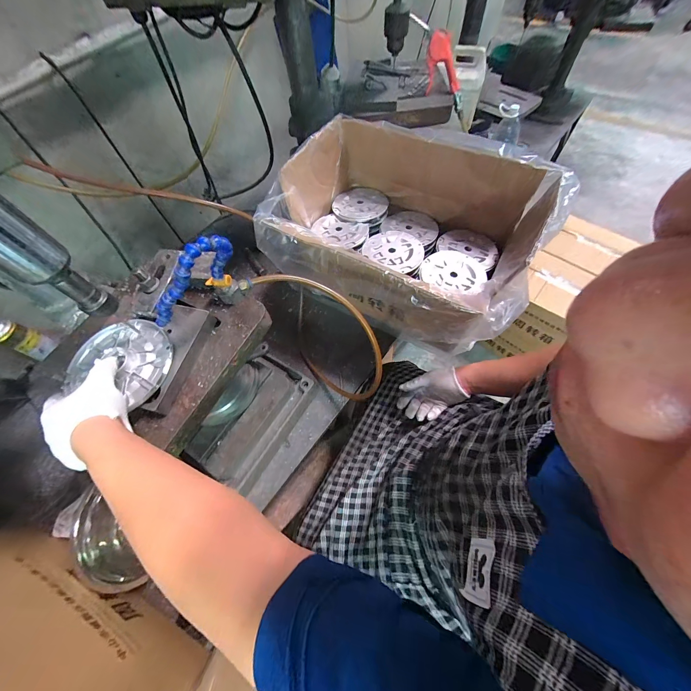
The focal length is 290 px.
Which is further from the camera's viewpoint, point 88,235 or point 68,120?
point 88,235

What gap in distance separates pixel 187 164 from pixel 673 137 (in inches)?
104.63

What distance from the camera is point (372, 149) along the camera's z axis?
0.681m

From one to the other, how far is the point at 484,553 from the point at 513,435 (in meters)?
0.104

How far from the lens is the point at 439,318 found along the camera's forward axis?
475mm

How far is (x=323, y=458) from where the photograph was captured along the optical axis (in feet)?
3.336

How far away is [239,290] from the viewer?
1.477ft

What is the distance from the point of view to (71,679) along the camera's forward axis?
1.173 ft

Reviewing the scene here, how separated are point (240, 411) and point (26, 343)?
1.783 ft

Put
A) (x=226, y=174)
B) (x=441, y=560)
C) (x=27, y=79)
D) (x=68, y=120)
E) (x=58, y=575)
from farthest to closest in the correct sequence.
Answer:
(x=226, y=174) → (x=68, y=120) → (x=27, y=79) → (x=58, y=575) → (x=441, y=560)

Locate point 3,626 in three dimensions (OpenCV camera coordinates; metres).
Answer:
(-0.430, 0.354, 0.365)

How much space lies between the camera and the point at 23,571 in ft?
1.512

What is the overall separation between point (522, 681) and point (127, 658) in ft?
1.844

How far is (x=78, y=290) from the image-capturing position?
31.4 centimetres

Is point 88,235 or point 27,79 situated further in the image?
point 88,235

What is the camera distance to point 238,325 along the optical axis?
43.5 cm

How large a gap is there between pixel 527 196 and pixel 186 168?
1.066 meters

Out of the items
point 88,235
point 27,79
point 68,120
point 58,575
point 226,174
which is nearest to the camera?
point 58,575

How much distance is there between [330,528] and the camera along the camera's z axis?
0.565 meters

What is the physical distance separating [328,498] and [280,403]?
234 millimetres

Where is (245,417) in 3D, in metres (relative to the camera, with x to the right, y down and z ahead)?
(-0.209, 0.151, 0.608)

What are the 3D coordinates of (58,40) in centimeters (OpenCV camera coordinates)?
(-66.1, -70.1, 66.8)

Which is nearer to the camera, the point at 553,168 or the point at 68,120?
the point at 553,168
